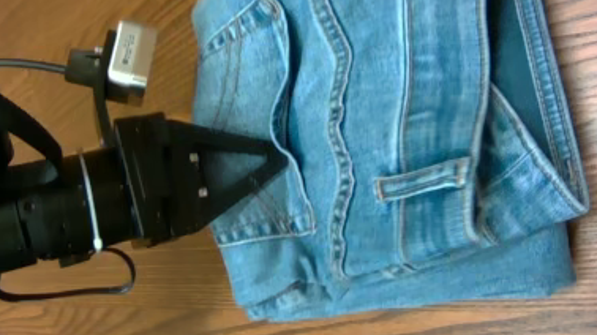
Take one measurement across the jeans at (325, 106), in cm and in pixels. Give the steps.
Real span ≈ 21.9 cm
Edges: (195, 119), (561, 84)
Span in pixels = √((561 - 195)² + (119 - 84)²) = 368 px
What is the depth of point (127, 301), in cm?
48.8
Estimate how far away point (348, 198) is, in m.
0.279
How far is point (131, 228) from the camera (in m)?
0.286
